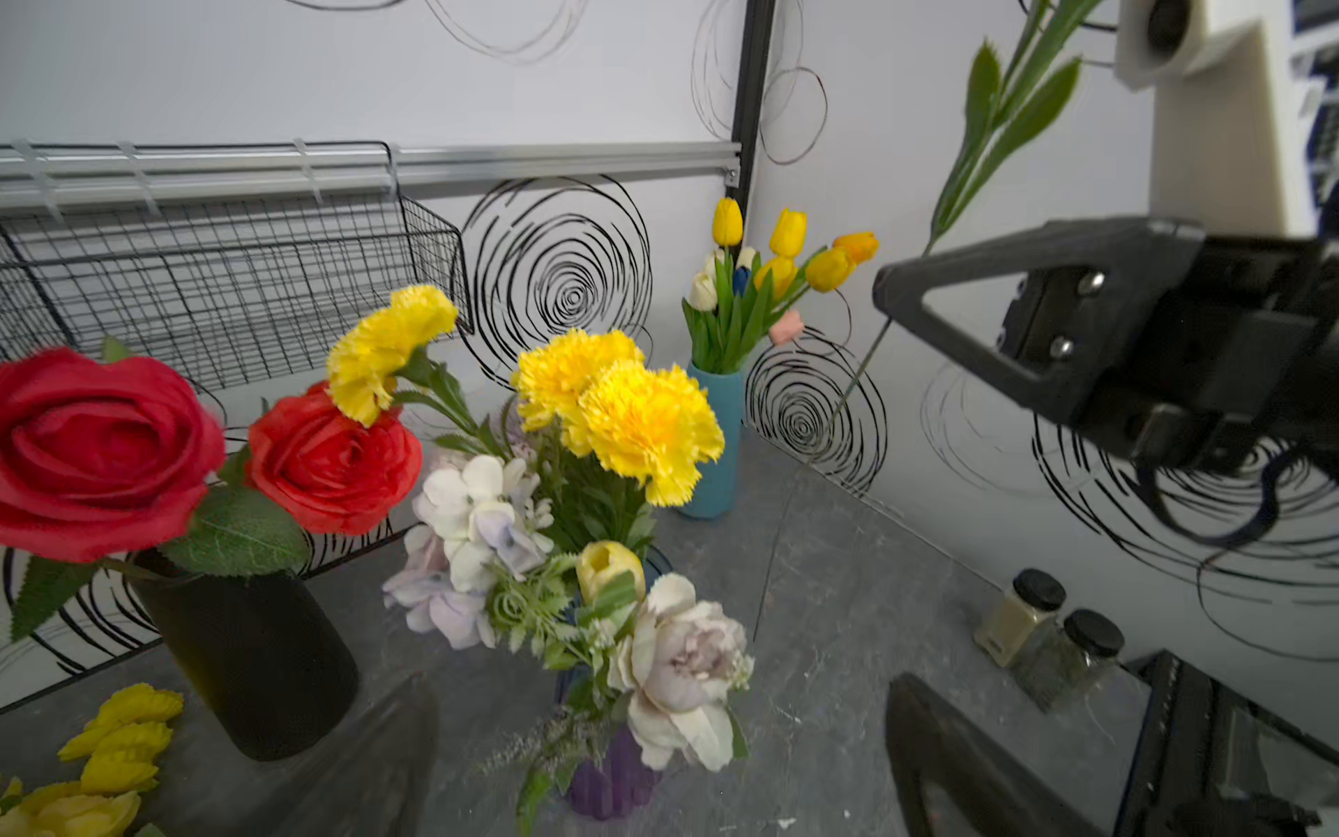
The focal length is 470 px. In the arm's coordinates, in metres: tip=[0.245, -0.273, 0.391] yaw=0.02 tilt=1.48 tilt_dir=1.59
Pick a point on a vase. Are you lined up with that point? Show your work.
Vase: pixel (262, 655)
Going straight down, the gripper lands: below the picture
Error right in the picture ~ -0.302 m
Error up in the picture ~ 0.165 m
Picture right, in the arm's axes = (cos(yaw), sin(yaw)) = (cos(0.02), sin(0.02)) = (1.000, 0.020)
Picture up, in the arm's axes = (-sin(yaw), cos(yaw)) = (-0.020, 1.000)
Move = error right * picture right + error up * picture up = -0.302 * (1.000, 0.020) + 0.165 * (-0.020, 1.000) = (-0.305, 0.159) m
Target = tip + move = (0.245, -0.273) + (-0.305, 0.159) = (-0.060, -0.114) m
Distance to move = sqrt((-0.305)**2 + 0.159**2) = 0.344 m
Lined up (within 0.02 m)? 0.344 >= 0.02, so no
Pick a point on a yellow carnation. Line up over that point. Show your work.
Yellow carnation: pixel (653, 431)
Going straight down, the gripper lands: below the picture
Error right in the picture ~ -0.005 m
Error up in the picture ~ 0.115 m
Picture right, in the arm's axes = (cos(yaw), sin(yaw)) = (cos(0.02), sin(0.02)) = (1.000, 0.020)
Picture up, in the arm's axes = (-sin(yaw), cos(yaw)) = (-0.020, 1.000)
Move = error right * picture right + error up * picture up = -0.005 * (1.000, 0.020) + 0.115 * (-0.020, 1.000) = (-0.007, 0.115) m
Target = tip + move = (0.245, -0.273) + (-0.007, 0.115) = (0.238, -0.158) m
Distance to move = sqrt((-0.007)**2 + 0.115**2) = 0.115 m
Lined up already (within 0.02 m)? 0.115 >= 0.02, so no
